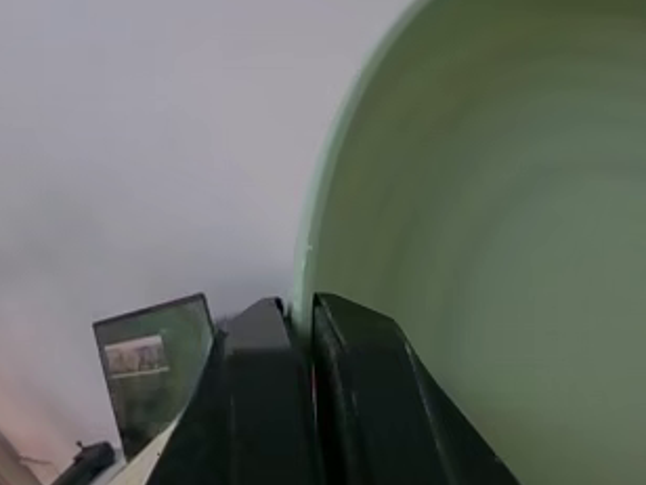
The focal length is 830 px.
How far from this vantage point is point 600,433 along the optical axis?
0.14m

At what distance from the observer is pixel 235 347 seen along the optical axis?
0.08 metres

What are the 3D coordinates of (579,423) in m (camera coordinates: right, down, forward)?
(0.041, 0.030, 0.141)

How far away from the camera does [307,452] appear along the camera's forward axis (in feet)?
0.23

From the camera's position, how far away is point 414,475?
6.9cm

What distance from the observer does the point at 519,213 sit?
145mm

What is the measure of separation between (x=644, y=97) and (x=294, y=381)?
0.11m

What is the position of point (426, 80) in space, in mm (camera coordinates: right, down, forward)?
(16, -25, 133)

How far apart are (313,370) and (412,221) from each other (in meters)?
0.05

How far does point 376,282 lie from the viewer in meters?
0.12

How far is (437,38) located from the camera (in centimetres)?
13.4

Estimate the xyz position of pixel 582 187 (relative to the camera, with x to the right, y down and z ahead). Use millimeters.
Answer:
(45, -10, 153)

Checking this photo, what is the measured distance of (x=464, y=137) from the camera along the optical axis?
139 mm

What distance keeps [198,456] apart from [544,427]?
0.08 meters

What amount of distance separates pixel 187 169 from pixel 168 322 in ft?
0.64

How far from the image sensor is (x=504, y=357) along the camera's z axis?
0.14 meters

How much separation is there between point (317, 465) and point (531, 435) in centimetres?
7.3

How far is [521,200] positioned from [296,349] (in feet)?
0.24
